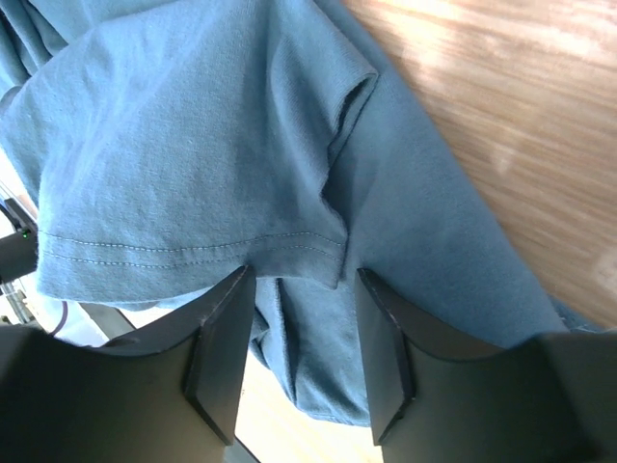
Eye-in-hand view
Operator: Find the shirt. Give the pixel, then the depth in centimetres.
Robot: (x=193, y=145), 12.8 centimeters
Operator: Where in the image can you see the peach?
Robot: I can't answer that: there isn't a peach in the photo.
